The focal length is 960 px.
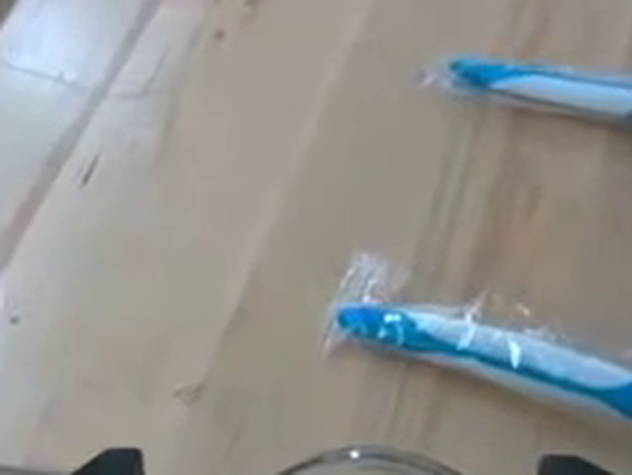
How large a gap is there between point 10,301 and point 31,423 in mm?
50

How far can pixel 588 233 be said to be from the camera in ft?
0.887

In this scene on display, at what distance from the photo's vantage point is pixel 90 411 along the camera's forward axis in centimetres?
27.1

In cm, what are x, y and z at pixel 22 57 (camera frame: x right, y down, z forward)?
(-11.9, -7.2, 39.0)

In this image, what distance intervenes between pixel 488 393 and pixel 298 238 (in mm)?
80

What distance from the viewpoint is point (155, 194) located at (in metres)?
0.322

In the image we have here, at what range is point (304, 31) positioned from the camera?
356 mm

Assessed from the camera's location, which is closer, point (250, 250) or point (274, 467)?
point (274, 467)

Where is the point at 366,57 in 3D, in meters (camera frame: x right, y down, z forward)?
(0.016, -0.060, 0.338)

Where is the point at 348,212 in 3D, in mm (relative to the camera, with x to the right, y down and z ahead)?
(9, -7, 296)

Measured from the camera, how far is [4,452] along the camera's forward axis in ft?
0.882

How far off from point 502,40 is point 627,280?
0.346 feet

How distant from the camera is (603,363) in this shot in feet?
0.757

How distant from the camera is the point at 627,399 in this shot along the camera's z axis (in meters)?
0.220

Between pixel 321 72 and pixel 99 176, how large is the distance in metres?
0.085

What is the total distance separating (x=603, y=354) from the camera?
9.60 inches

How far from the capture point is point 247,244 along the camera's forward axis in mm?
298

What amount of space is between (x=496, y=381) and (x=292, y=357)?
57 mm

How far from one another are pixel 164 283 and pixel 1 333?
0.055m
